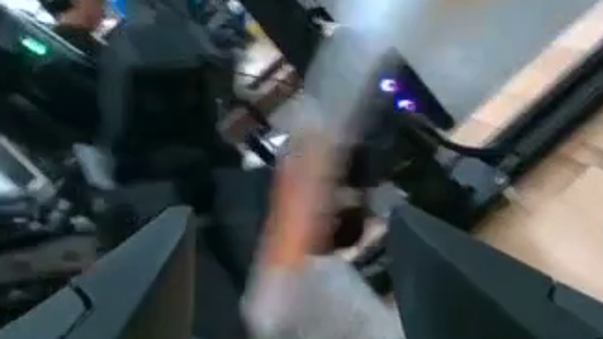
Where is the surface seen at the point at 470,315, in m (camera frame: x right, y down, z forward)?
(0.021, 0.019, 0.081)

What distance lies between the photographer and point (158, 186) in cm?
24.5

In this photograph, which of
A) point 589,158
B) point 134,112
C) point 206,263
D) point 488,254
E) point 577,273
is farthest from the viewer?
point 589,158

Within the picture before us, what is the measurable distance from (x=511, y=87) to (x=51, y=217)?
69.9 cm

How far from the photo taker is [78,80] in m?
0.289

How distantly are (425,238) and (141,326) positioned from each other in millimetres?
46

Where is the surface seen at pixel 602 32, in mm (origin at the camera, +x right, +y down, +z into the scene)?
(365, -169, 762)

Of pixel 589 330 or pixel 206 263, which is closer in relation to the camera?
pixel 589 330

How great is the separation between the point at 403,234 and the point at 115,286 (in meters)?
0.050

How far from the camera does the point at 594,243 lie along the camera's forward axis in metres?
0.527

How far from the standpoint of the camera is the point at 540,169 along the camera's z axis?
25.47 inches

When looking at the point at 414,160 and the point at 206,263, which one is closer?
the point at 206,263

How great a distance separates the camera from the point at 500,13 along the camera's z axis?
3393 millimetres

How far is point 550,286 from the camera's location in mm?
79

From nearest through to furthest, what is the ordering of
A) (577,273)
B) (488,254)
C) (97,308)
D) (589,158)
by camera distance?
1. (97,308)
2. (488,254)
3. (577,273)
4. (589,158)

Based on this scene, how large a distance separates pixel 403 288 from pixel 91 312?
0.054 m

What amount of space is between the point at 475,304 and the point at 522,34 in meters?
3.186

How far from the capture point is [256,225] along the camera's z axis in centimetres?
22.7

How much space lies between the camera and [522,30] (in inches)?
119.19

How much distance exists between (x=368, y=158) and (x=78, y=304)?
239 mm

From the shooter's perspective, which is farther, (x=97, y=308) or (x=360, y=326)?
(x=360, y=326)

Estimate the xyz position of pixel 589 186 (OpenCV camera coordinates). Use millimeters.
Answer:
(263, 14, 583)

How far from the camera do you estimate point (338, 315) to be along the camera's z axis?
1.772 feet
